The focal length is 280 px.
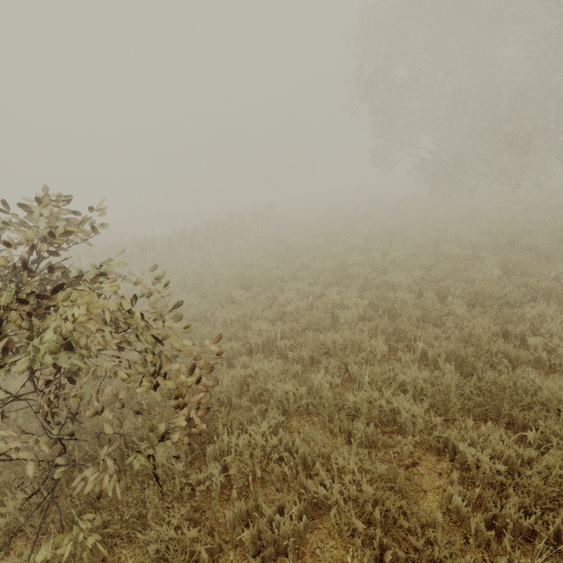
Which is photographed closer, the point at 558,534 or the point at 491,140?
the point at 558,534

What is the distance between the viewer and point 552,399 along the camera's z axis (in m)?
3.49

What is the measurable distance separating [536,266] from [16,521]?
431 inches

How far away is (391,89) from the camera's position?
62.1ft

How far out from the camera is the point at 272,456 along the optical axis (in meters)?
3.70

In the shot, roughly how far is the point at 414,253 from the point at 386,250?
1.44m

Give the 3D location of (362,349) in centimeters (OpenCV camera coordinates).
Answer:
(149, 125, 515)

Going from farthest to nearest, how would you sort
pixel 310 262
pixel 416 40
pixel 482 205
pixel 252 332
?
pixel 416 40
pixel 482 205
pixel 310 262
pixel 252 332

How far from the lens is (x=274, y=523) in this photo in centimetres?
282

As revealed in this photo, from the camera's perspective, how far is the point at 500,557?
240 cm

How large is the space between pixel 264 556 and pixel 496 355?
4.61 m

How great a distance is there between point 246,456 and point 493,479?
2.72m

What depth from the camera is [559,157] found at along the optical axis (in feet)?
56.2

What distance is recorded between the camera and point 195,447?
387cm

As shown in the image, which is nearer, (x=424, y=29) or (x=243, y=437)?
(x=243, y=437)

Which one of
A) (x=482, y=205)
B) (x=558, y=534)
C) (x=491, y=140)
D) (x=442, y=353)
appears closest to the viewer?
(x=558, y=534)

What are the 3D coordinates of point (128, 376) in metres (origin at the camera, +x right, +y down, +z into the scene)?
(-1.85, 1.15, 3.42)

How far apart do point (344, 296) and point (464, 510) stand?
5205 millimetres

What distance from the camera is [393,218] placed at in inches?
698

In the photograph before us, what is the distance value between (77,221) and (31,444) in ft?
8.75

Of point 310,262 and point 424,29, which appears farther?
point 424,29

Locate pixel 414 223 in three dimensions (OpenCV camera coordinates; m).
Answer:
(7.52, -3.25, 15.88)
